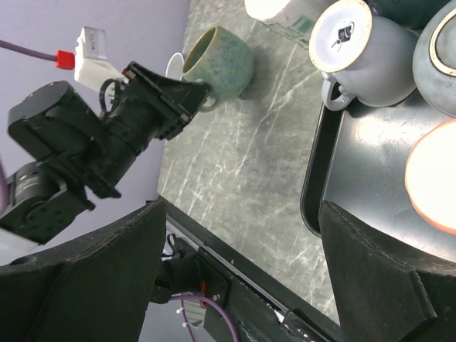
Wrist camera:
**From the camera's view, which way would the white mug near (x=361, y=51) have to be slid to move it away from the gripper, left or right?**
right

**Considering only the white mug near (x=361, y=51) and the green mug near (x=220, y=59), is the green mug near (x=220, y=59) in the foreground or the background?**
the background

**Pushing the green mug near (x=220, y=59) away from the white mug near (x=361, y=51): right or left, camera view?**
left

